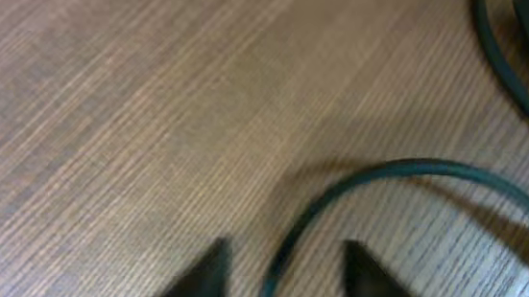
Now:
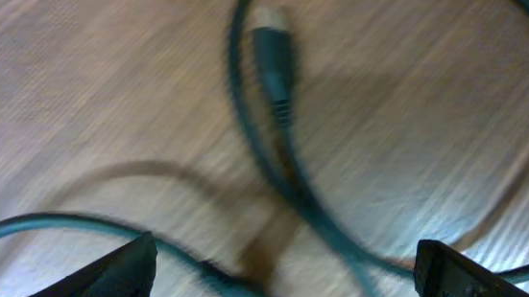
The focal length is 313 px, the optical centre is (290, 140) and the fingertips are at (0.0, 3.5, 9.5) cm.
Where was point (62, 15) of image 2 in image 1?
[316, 10]
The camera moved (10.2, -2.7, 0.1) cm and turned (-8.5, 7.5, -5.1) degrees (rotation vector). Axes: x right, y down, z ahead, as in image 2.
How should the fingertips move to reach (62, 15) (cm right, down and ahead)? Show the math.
Match in image 1: (316, 10)
Lens distortion: small
With the camera's turn undone = (316, 10) rotated by (8.5, -7.5, 5.1) degrees = (290, -46)
Parallax in x = 290 - 62 = 228 px
Pixels from centre = 290 - 290 = 0 px
Depth = (focal length * move right - pixels from centre * move ahead) / parallax = (313 * 10.2 - 0 * 0.1) / 228 = (3192.6 - 0) / 228 = 3192.6 / 228 = 14.0 cm
Right of the camera ≈ -10.4 cm
Down from the camera ≈ -5.7 cm
From the fingertips = (right, down, depth) - fingertips = (-10.4, -5.7, 14.0) - (0.0, 3.5, 9.5) = (-10.4, -9.2, 4.5) cm
Is that point where the fingertips would close? no
